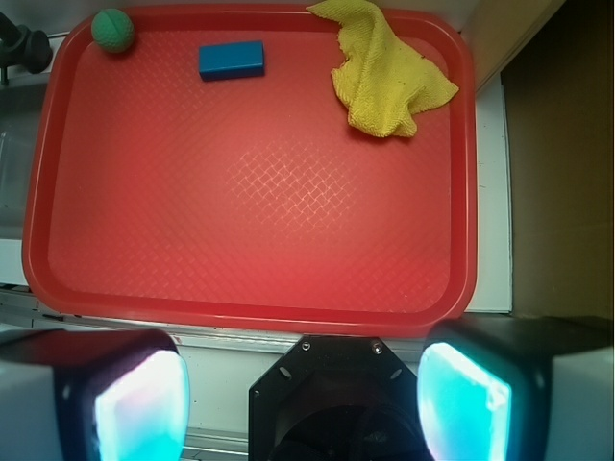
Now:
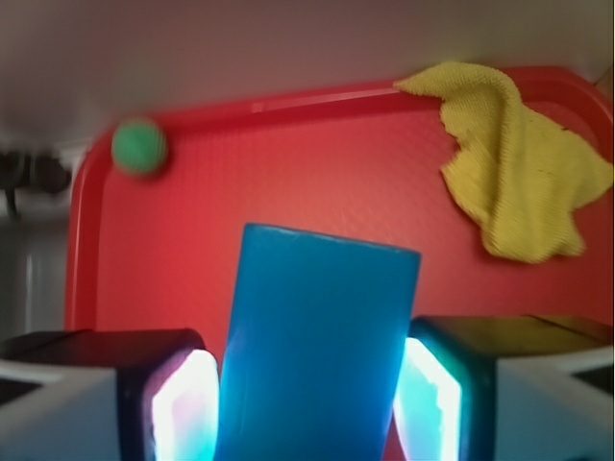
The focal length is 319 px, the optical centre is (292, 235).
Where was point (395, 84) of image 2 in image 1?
[307, 7]
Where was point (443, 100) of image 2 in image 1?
[340, 25]
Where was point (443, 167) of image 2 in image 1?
[332, 70]
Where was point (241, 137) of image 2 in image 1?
[192, 34]
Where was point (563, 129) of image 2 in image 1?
[422, 57]
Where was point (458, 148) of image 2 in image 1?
[345, 60]
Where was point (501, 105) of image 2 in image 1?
[374, 29]
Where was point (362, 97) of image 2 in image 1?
[283, 15]
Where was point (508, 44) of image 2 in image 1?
out of view
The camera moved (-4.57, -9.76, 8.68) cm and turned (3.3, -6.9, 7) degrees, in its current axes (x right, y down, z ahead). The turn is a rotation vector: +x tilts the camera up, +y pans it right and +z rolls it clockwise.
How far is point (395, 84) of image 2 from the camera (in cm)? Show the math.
Match in image 1: (307, 7)
Lens distortion: too large to triangulate
Depth by eye ≈ 21.1 cm
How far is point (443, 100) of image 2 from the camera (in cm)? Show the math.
Match in image 1: (340, 25)
Lens distortion: too large to triangulate
Depth by eye ≈ 21.1 cm
